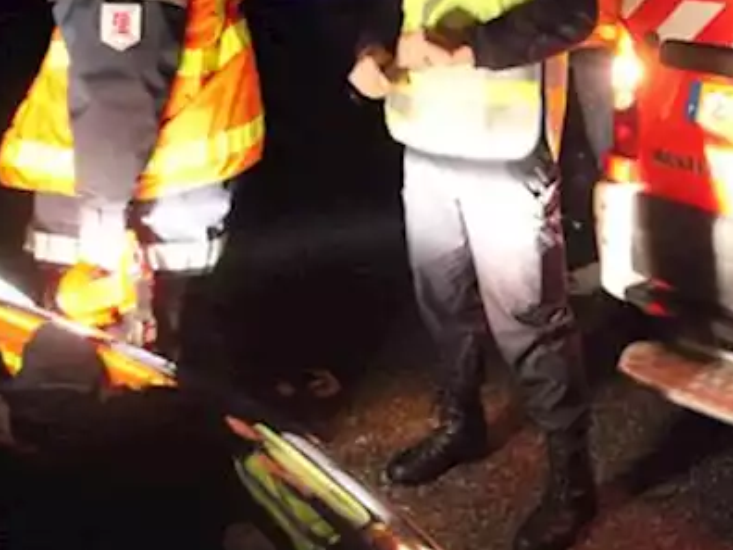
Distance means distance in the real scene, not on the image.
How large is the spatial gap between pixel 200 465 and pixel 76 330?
506mm

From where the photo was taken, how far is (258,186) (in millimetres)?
7904

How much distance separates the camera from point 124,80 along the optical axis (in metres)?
3.45

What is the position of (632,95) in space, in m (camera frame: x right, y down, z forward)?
(0.76, -0.52, 4.07)

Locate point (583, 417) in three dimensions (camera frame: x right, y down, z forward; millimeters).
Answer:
(551, 362, 3632)

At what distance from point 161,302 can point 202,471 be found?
72.5 inches

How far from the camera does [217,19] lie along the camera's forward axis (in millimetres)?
3622

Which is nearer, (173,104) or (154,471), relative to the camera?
(154,471)

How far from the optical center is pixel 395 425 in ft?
14.3

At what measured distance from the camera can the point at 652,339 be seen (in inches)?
164

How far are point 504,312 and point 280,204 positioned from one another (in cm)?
389

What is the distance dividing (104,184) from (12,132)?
40 centimetres

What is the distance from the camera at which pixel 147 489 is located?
2023mm

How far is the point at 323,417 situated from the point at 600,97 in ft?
4.56

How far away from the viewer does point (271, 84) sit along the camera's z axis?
452 inches

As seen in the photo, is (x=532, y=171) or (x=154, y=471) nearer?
(x=154, y=471)

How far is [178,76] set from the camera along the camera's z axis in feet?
11.8

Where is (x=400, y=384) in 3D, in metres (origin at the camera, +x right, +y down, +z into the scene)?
(0.12, 0.35, 4.68)

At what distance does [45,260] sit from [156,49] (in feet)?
2.21

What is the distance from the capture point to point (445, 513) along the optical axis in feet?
12.4

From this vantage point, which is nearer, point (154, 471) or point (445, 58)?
point (154, 471)
